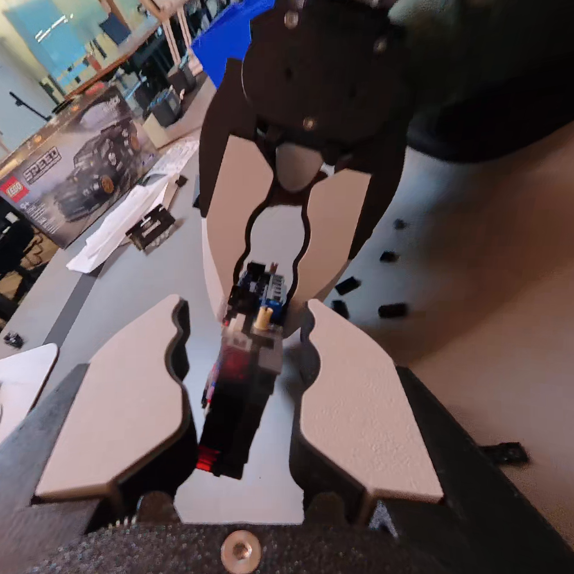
Under 0.05 m from the camera, pixel x=416, y=447?
No
How far off is pixel x=493, y=13 from whoever took this picture?
0.225 m
Say the depth of pixel x=547, y=502.
0.140 m
What is the depth value of pixel x=509, y=490?
0.064 m
Out of pixel x=175, y=476 and pixel x=11, y=260, which is closer in?
Pixel x=175, y=476
Roughly how far is pixel x=11, y=260 from pixel x=509, y=490 in the actual scene?
2.520 m
